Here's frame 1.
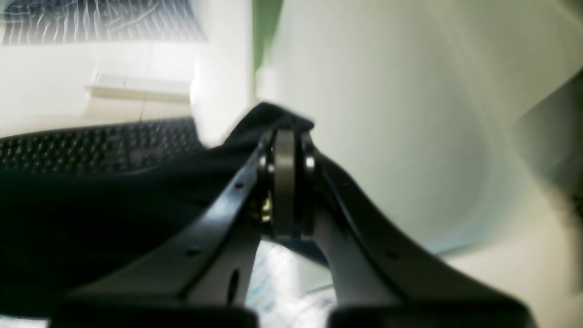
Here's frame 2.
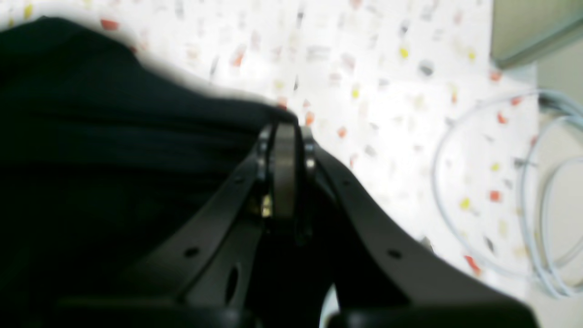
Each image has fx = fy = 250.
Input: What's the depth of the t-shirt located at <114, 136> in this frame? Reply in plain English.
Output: I'd say 16.2 cm.
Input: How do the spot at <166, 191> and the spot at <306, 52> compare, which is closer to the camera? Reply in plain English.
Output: Closer: the spot at <166, 191>
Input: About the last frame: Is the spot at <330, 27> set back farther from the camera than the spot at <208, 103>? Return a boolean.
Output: True
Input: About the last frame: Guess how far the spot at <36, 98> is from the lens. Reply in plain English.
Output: Looks like 15.8 cm.
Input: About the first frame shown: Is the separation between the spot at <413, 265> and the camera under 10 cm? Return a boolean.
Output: True
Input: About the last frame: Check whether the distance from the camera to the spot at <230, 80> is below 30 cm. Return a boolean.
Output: True
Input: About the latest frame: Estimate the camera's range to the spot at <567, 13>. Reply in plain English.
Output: Its depth is about 15.5 cm.
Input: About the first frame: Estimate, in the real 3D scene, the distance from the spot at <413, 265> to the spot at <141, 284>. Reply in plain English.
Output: I get 5.6 cm.
